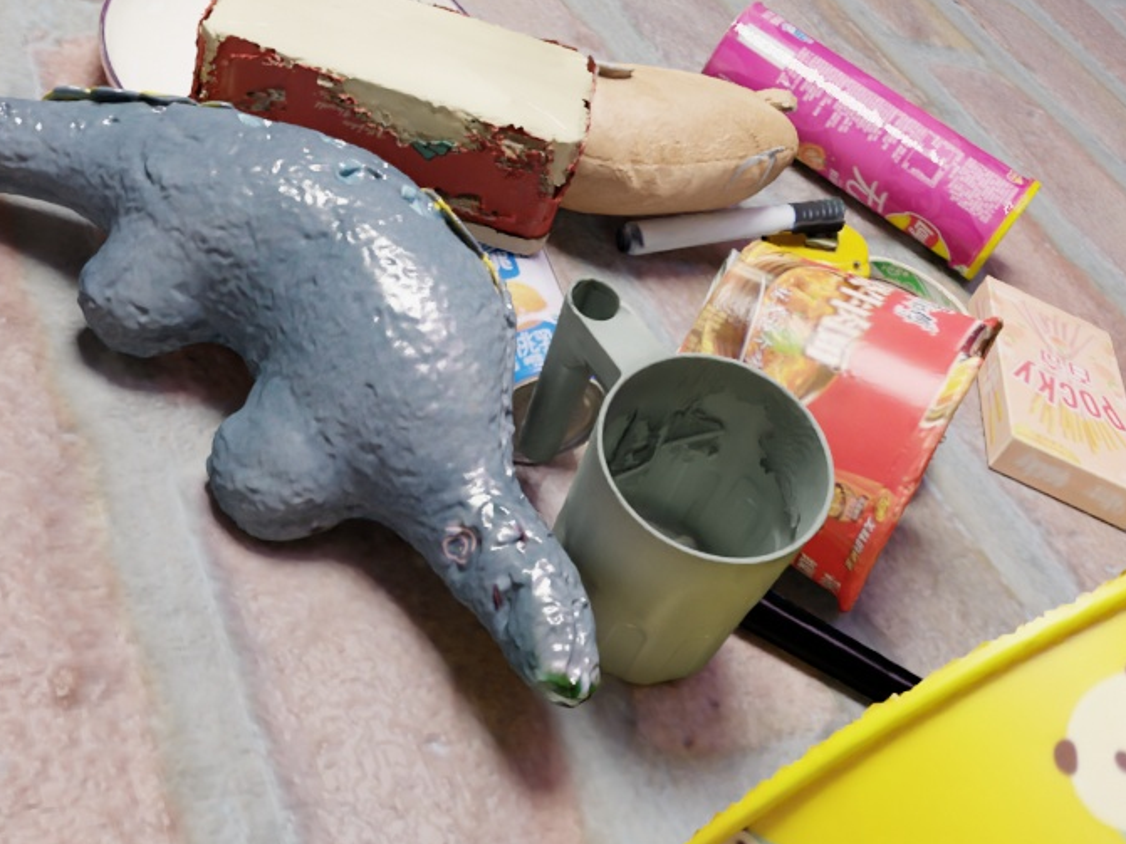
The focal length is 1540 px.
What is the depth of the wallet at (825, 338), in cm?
77.1
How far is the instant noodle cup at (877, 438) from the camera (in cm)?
65.2
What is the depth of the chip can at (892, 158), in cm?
95.8
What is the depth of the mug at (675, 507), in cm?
56.5
